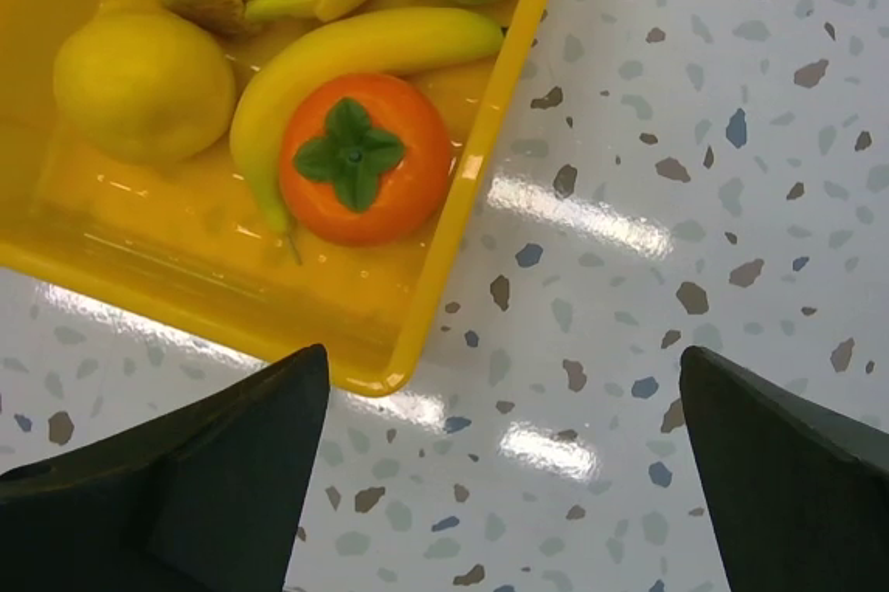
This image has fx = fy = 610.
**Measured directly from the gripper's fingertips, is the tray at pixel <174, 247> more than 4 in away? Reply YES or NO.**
YES

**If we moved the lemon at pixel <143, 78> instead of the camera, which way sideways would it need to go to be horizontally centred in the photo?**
right

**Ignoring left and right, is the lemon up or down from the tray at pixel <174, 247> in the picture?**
up

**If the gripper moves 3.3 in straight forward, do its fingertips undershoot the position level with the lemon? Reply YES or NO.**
YES

